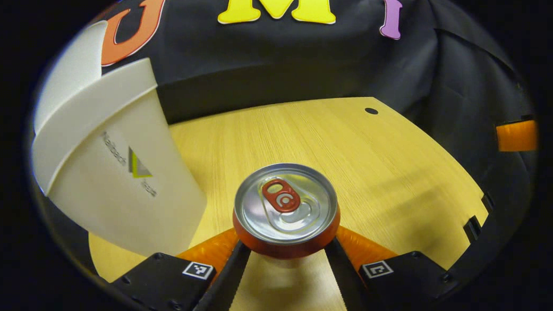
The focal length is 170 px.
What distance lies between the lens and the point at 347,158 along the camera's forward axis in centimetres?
38.1

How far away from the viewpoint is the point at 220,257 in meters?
0.089

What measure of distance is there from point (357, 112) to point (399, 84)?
272 millimetres

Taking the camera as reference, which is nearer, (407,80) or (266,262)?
(266,262)

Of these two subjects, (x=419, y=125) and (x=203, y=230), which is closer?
(x=203, y=230)

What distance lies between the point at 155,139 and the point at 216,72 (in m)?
0.327

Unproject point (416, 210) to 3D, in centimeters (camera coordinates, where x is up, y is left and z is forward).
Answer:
(-13.3, -29.0, 24.9)

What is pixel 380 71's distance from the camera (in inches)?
19.39

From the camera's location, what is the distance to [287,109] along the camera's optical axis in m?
0.563

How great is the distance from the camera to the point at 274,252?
87 mm

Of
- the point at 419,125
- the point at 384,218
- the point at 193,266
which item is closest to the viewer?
the point at 193,266

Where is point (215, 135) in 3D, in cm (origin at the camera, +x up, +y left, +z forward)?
(6.5, 18.0, 47.5)

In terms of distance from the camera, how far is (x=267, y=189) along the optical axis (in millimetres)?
102

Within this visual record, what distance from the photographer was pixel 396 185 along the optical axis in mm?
306

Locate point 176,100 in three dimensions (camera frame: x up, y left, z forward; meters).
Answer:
(0.181, 0.295, 0.409)

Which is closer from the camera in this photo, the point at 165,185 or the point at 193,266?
the point at 193,266

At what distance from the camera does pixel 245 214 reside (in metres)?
0.094

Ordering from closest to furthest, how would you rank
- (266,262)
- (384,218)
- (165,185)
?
(165,185) → (266,262) → (384,218)

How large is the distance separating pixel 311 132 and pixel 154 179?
1.315 feet

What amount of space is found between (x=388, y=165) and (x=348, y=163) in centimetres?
10.9

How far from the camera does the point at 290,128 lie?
482 millimetres

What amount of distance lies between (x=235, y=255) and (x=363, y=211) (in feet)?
0.869

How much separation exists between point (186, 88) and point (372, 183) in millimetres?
541
